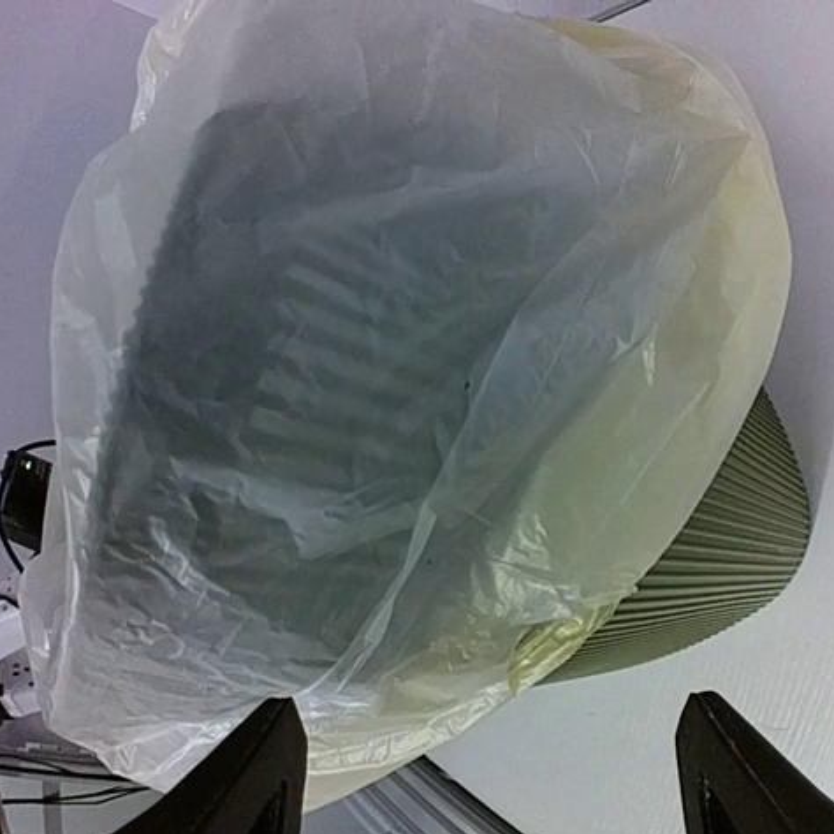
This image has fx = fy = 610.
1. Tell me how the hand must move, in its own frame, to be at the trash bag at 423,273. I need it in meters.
0.011 m left, 0.066 m up, 0.041 m forward
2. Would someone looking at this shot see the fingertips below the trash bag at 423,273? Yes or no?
Yes
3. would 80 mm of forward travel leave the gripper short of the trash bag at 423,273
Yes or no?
No
